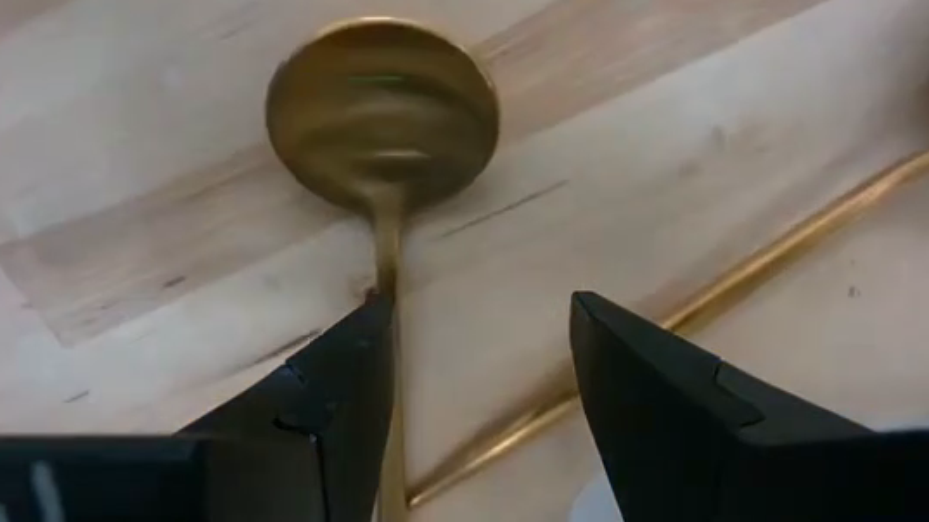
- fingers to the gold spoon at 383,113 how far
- approximately 0.045 metres
